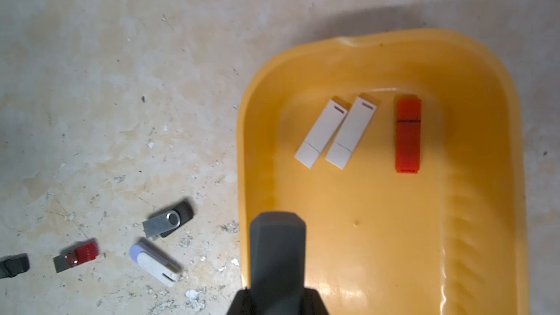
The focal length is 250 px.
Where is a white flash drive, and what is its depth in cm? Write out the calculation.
Pixel: (331, 118)
Edges: (302, 162), (339, 105)
Apparent span = √((339 - 302)² + (162 - 105)²) = 68 px
True span ≈ 5.7 cm
Distance = focal length · true span / apparent span = 250 · 5.7 / 68 = 21.0 cm
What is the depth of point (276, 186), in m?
0.23
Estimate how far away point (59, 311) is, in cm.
29.9
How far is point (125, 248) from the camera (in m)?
0.28
